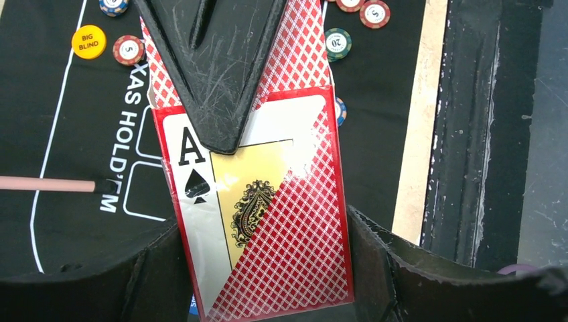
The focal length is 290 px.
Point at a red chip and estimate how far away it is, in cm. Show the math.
Location: (373, 13)
Endpoints: (360, 14), (390, 14)
Apparent size = 390 - 360 = 30 px
Actual size: about 4.0 cm
Distance from the camera = focal length * actual size / apparent size = 290 * 4.0 / 30 = 38.7 cm
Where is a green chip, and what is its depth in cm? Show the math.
Location: (337, 38)
Endpoints: (337, 28), (339, 58)
Apparent size = sqrt((339 - 337)^2 + (58 - 28)^2) = 30 px
Actual size: about 4.1 cm
Distance from the camera = focal length * actual size / apparent size = 290 * 4.1 / 30 = 39.6 cm
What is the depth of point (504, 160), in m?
0.349
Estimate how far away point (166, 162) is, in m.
0.104
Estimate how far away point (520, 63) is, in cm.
35.9
